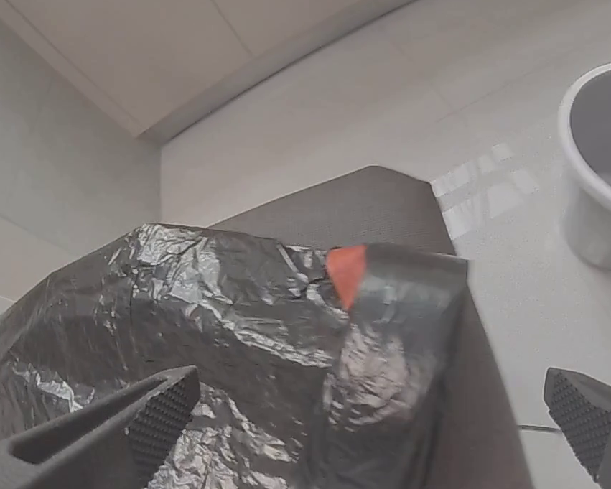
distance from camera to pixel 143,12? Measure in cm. 74.2 centimetres
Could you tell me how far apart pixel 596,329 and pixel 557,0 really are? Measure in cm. 83.7 centimetres
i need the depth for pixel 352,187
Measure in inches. 8.0 inches
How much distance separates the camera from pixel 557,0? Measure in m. 0.691 metres
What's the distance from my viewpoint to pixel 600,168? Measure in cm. 48.6 centimetres
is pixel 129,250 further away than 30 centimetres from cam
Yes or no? No
